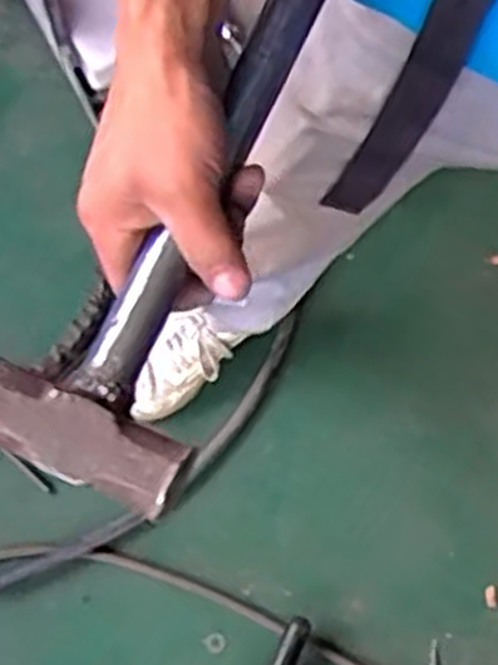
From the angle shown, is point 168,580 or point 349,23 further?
point 168,580

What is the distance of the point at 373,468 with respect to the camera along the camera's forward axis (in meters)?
1.27

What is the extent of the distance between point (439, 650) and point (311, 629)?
16.7 centimetres

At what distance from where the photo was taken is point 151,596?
1.19 metres

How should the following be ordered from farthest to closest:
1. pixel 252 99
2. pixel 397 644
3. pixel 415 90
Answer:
pixel 397 644 > pixel 415 90 > pixel 252 99

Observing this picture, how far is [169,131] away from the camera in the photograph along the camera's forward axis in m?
0.43

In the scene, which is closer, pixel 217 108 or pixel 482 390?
pixel 217 108

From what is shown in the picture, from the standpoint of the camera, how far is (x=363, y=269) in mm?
1321

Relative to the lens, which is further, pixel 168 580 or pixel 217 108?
pixel 168 580

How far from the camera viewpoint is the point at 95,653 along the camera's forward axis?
3.866ft

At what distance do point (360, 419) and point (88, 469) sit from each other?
874 millimetres

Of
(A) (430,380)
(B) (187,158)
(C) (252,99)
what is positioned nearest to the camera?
(B) (187,158)

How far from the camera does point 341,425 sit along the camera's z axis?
128.0cm

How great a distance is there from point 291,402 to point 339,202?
597 millimetres

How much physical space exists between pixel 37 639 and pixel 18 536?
131 millimetres

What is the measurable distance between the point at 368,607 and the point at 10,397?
34.08 inches

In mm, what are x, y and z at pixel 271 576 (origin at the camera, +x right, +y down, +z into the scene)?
(29, 314, 1205)

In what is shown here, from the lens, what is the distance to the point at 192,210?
43.7 cm

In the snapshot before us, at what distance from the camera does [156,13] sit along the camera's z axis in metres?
0.43

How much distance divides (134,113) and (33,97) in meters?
1.04

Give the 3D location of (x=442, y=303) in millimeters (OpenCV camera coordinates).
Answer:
(269, -40, 1325)

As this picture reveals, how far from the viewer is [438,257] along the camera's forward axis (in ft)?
4.37

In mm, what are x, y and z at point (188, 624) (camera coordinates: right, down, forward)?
(-76, 369, 1185)
